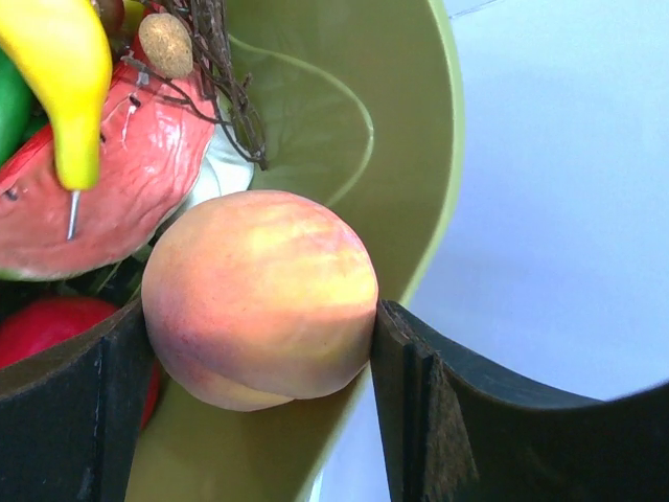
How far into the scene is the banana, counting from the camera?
142 millimetres.
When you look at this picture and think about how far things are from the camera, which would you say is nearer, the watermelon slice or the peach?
The peach.
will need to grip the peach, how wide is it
65 millimetres.
